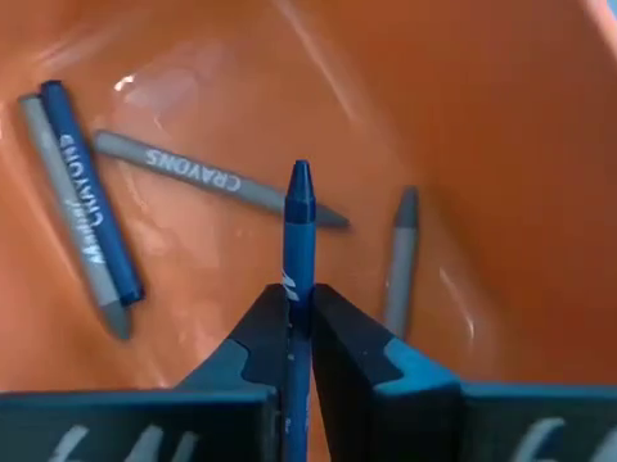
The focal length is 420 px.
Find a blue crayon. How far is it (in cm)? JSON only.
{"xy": [53, 91], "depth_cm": 13.9}
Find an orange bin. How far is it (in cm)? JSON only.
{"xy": [210, 82], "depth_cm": 14.3}
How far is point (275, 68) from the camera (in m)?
0.142
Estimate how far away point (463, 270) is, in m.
0.142
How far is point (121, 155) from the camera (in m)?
0.144
